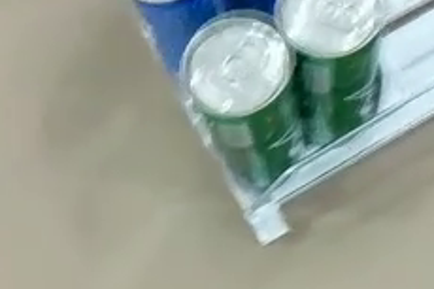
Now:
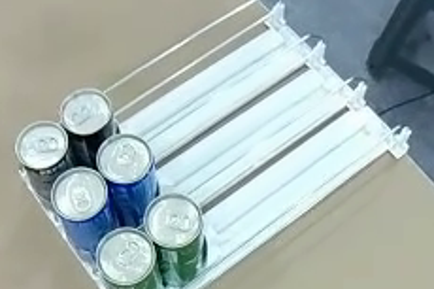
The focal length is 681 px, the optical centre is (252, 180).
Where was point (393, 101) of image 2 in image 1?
out of view
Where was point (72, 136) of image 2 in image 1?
out of view
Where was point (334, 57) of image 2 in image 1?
out of view
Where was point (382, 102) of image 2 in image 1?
out of view
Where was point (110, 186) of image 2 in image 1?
out of view
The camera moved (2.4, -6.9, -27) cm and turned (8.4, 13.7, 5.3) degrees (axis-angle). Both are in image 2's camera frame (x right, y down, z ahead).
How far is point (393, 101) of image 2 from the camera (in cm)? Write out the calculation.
In image 1: out of view, so can't triangulate
Depth ~ 187.0 cm
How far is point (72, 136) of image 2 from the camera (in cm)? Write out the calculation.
In image 1: out of view, so can't triangulate
Depth ~ 64.5 cm
